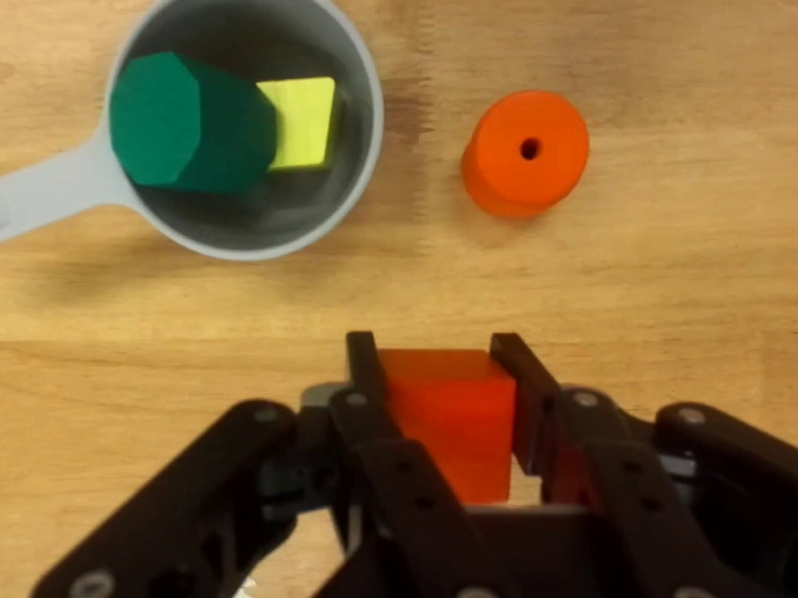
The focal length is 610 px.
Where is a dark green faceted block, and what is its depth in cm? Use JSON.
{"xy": [194, 125], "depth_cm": 17.2}
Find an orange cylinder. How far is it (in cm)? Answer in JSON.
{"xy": [528, 154], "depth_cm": 20.5}
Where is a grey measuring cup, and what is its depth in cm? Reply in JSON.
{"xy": [54, 188], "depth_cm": 19.5}
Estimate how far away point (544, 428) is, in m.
0.131
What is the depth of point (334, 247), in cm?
24.9
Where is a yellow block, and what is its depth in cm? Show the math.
Location: (303, 125)
Endpoints: (295, 79), (302, 167)
Size in the image = √((302 - 295)² + (167 - 79)²) = 88 px
Real size ≈ 2.9 cm
Depth = focal length × real size / size in the image = 610 × 2.9 / 88 = 20.1 cm
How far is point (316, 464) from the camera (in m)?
0.118
